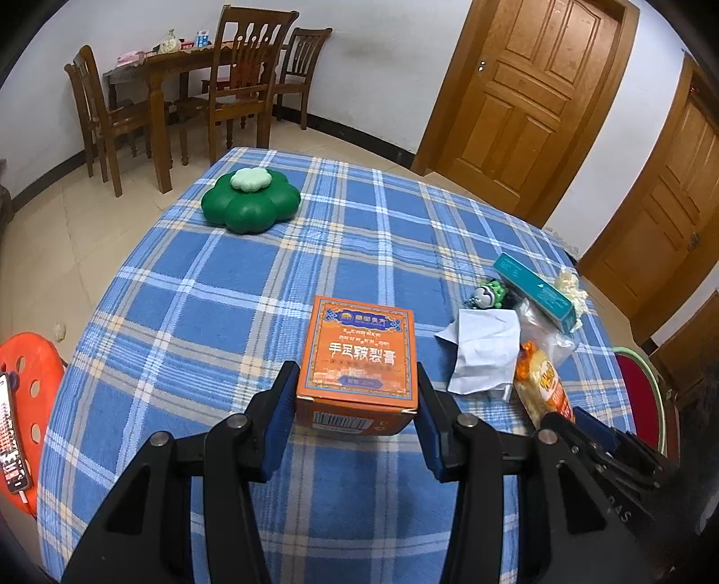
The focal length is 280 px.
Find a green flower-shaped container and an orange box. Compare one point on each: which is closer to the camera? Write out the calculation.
Green flower-shaped container: pixel (241, 211), depth: about 21.3 cm
Orange box: pixel (358, 378), depth: about 9.8 cm
Compare the depths: 9.8 < 21.3
Closer: orange box
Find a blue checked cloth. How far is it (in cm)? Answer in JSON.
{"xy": [196, 325], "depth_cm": 16.5}
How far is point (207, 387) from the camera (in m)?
0.142
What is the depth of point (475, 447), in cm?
6.2
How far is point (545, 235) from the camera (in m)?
0.397
